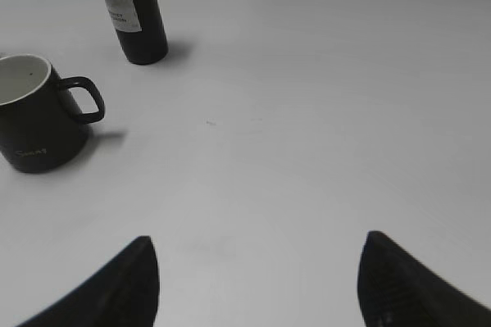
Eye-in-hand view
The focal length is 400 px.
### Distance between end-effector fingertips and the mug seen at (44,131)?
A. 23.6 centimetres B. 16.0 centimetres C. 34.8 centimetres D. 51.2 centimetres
C. 34.8 centimetres

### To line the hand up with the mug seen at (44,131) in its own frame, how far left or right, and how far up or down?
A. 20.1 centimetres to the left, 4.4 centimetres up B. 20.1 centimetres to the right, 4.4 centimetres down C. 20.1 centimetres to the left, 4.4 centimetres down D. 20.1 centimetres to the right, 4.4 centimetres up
C. 20.1 centimetres to the left, 4.4 centimetres down

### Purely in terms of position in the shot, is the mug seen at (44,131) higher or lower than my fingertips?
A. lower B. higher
B. higher

